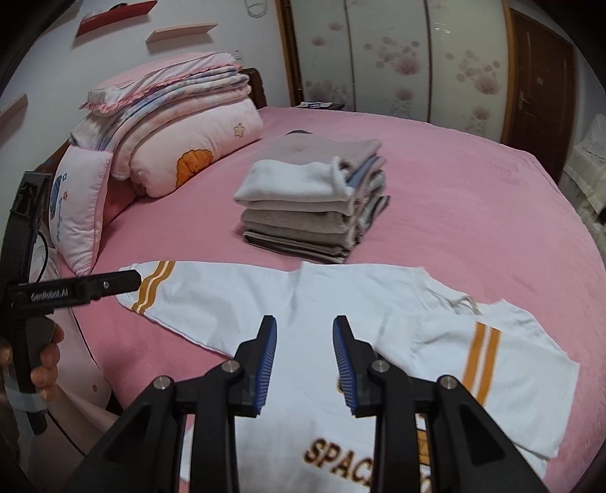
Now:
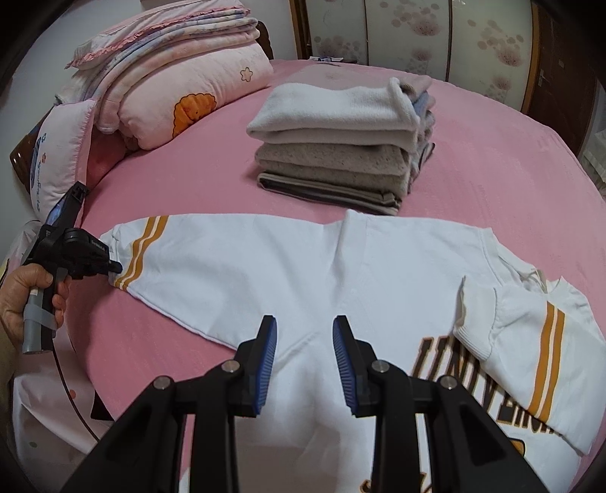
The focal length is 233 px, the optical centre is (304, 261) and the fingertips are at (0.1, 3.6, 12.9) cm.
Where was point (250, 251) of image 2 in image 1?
[235, 290]
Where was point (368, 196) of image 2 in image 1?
[321, 249]
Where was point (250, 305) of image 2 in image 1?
[234, 325]
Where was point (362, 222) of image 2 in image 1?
[312, 270]
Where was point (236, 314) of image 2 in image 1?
[224, 331]
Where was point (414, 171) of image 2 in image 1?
[360, 226]
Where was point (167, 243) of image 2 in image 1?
[176, 283]
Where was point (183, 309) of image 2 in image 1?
[187, 327]
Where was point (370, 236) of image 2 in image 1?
[318, 279]
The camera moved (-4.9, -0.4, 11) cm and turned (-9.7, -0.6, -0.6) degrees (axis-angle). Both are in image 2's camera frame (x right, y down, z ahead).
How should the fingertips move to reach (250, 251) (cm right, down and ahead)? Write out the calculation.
Same point in image 1: (235, 290)
Lens distortion: too large to triangulate
Estimated depth ≈ 26.1 cm
Right of the camera ≈ -6.2 cm
Down from the camera ≈ -1.1 cm
Offset = (right, down, depth) − fingertips = (-6.2, -1.1, 26.1) − (0.1, 3.6, 12.9) = (-6.3, -4.7, 13.2) cm
Is that point where the fingertips would close? no
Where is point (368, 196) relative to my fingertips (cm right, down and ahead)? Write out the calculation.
Same point in image 1: (321, 249)
Lens distortion: too large to triangulate
Estimated depth ≈ 28.2 cm
Right of the camera ≈ 8.2 cm
Down from the camera ≈ -8.2 cm
Offset = (right, down, depth) − fingertips = (8.2, -8.2, 28.2) − (0.1, 3.6, 12.9) = (8.1, -11.8, 15.3) cm
Is that point where the fingertips would close? no
